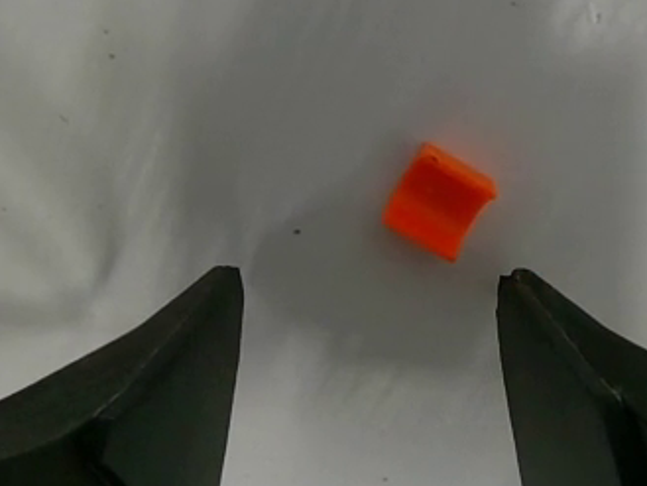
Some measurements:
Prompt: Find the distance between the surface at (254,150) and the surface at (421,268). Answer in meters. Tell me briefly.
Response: A string stretched from the surface at (254,150) to the surface at (421,268) would measure 0.040m.

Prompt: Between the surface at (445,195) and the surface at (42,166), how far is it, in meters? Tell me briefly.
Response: The distance from the surface at (42,166) to the surface at (445,195) is 0.081m.

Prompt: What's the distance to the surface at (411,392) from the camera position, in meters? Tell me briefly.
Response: The z-distance from the camera to the surface at (411,392) is 0.162m.

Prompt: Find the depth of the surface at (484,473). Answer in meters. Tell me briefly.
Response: In this image, the depth of the surface at (484,473) is roughly 0.165m.

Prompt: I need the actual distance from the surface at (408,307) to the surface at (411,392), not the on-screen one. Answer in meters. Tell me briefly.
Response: The surface at (408,307) and the surface at (411,392) sit about 0.019m from each other.

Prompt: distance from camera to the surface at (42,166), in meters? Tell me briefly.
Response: The surface at (42,166) appears at a camera distance of 0.158m.

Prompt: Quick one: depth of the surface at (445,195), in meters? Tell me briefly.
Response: Along the camera's viewing axis, the surface at (445,195) is 0.144m out.

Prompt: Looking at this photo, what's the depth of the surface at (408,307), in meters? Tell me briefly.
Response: The estimated depth of the surface at (408,307) from the camera is 0.156m.

